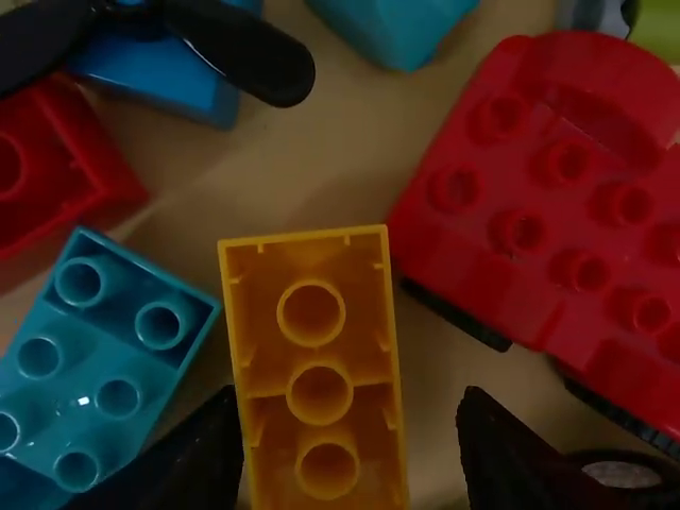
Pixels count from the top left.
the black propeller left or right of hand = left
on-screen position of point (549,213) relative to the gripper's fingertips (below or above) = above
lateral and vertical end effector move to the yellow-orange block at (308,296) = left by 0 inches, up by 1 inch
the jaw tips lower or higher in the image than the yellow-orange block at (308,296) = lower
